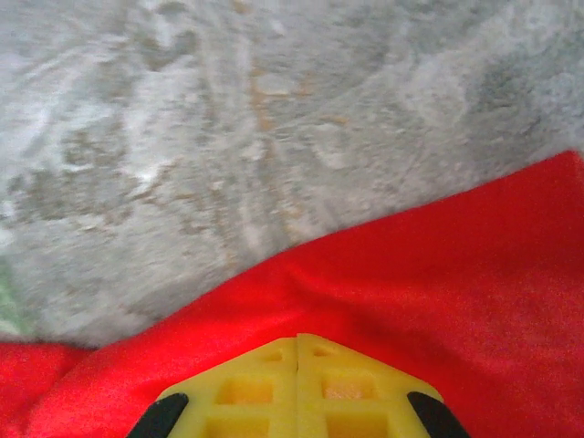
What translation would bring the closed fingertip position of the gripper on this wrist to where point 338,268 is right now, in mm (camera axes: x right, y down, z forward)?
(11, -22, 3)

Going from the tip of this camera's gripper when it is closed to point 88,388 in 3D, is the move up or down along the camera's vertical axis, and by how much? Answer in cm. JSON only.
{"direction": "down", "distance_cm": 4.3}

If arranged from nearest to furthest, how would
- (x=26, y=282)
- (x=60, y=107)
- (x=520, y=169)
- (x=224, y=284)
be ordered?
(x=520, y=169) < (x=224, y=284) < (x=60, y=107) < (x=26, y=282)

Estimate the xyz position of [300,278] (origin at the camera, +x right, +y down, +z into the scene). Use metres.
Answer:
(0.002, 0.017, 0.104)

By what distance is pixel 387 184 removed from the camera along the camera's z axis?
90 millimetres

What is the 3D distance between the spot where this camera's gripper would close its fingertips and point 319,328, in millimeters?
11

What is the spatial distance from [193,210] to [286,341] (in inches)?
2.50

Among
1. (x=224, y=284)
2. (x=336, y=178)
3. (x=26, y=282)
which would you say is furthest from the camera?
(x=26, y=282)

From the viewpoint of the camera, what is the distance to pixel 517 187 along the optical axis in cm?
7.3

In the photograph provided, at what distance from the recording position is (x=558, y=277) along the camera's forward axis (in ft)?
0.22

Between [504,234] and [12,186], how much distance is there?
23.8 centimetres

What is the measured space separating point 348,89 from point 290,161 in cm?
2.5

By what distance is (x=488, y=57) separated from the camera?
0.07 meters

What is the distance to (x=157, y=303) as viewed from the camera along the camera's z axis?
6.14 inches

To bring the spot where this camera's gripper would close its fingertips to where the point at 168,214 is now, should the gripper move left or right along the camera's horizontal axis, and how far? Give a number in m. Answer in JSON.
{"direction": "left", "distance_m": 0.049}

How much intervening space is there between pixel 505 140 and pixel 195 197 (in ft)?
0.31

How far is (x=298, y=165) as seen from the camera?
0.334ft

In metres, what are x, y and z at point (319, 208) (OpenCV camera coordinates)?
(0.008, -0.003, 0.102)

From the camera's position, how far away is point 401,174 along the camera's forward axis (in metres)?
0.09

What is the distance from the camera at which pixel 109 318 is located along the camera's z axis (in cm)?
18.1

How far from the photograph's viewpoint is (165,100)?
122mm

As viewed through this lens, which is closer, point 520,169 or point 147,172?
point 520,169

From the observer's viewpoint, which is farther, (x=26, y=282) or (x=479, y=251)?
(x=26, y=282)

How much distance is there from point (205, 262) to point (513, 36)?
11.2 centimetres

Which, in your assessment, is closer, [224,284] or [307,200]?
[307,200]

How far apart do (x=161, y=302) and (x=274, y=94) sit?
104 millimetres

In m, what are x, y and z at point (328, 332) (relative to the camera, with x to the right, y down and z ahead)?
(0.010, 0.032, 0.100)
